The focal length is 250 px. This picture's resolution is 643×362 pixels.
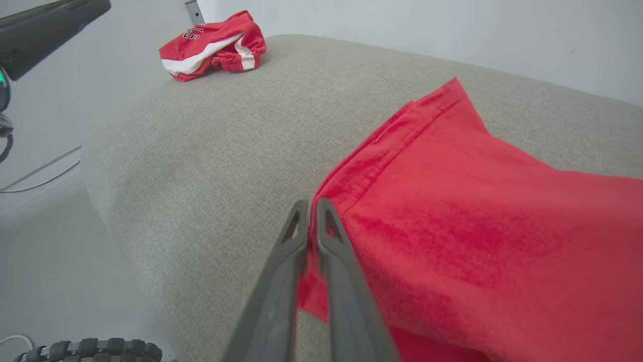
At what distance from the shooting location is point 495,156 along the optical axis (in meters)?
0.180

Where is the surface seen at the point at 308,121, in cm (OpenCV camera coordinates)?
(-1.5, -8.5, 26.8)

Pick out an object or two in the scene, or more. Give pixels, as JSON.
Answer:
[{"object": "floor", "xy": [50, 242]}]

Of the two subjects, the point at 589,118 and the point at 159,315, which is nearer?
the point at 159,315

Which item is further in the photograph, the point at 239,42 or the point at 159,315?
the point at 239,42

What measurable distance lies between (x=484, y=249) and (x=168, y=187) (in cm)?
28.7

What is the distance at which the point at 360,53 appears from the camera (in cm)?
38.2

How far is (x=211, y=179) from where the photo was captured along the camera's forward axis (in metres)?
0.247

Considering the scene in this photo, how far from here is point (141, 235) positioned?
234mm

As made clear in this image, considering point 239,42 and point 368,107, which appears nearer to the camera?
point 368,107

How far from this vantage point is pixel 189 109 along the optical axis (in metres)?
0.343

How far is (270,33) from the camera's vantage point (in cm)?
82.2

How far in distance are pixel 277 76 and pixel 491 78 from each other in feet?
0.920

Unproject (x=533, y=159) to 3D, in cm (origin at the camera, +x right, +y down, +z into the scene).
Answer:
(16.2, -3.0, 18.1)

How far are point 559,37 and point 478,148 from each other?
1.299 feet

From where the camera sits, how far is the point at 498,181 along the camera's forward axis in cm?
16.3

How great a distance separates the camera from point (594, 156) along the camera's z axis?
7.33 inches

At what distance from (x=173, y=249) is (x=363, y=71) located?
0.312m
